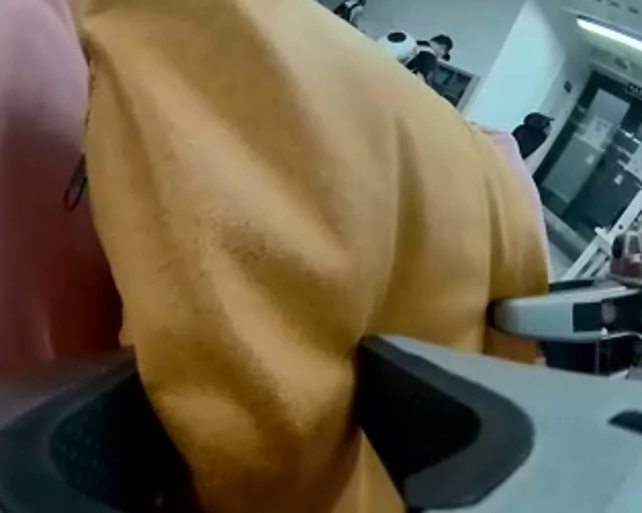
[request] depth of the spot at 58,78
(Unit: meters) No need to be exact. Answer in a sentence.
[reply] The depth of the spot at 58,78 is 0.1 meters.
[request] Does the spot at 479,105 lie farther from the camera than the spot at 389,1?
[reply] nope
[request] How far do you reckon the spot at 58,78 is from the spot at 389,1 (meters)? No need to be exact. Answer in a sentence.
[reply] Going straight from the spot at 58,78 to the spot at 389,1 covers 5.1 meters.
